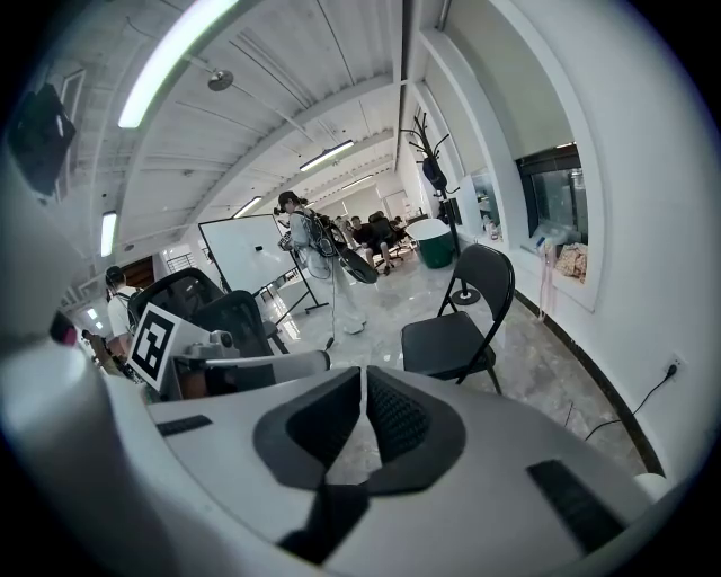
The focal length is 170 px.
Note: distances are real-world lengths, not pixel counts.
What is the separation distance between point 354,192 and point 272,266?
4133 millimetres

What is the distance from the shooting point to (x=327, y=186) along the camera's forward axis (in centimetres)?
498.6

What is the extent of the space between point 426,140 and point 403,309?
1.726 m

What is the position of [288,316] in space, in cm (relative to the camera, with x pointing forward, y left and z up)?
(325.8, 145.3, -61.4)

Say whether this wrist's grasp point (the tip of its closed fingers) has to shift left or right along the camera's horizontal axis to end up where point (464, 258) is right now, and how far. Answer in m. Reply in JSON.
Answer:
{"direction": "right", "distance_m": 0.516}

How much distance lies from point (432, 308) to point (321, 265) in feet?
4.073

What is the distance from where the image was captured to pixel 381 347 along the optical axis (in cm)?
152.8

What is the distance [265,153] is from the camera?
2232mm

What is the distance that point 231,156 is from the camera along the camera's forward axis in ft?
6.672

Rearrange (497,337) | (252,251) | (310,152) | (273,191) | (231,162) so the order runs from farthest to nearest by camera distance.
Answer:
(273,191), (310,152), (231,162), (252,251), (497,337)

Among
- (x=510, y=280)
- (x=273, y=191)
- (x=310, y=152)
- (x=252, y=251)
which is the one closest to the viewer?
(x=510, y=280)

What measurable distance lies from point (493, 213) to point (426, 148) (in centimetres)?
145.7

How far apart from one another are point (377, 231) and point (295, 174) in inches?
110.45

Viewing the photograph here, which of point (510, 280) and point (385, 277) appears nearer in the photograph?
point (510, 280)

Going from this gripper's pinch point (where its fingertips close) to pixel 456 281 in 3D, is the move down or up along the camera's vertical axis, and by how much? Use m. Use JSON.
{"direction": "up", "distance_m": 0.109}

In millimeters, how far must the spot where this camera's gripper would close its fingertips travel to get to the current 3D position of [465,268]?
839

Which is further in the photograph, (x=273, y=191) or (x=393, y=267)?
(x=273, y=191)

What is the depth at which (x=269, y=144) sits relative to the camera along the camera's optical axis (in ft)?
6.696

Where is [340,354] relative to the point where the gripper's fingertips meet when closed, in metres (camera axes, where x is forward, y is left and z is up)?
(1.546, 0.201, -0.644)

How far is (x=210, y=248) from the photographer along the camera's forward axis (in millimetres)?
1388

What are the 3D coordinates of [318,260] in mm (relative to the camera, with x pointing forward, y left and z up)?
(1650, 426, 243)

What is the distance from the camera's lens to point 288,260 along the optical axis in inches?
96.75

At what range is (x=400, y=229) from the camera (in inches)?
161.88

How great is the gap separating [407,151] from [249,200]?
14.440 ft

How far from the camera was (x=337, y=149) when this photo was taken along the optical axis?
2850mm

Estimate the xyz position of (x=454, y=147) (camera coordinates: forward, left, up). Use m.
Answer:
(1.637, -1.164, 1.733)

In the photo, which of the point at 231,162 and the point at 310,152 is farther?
the point at 310,152
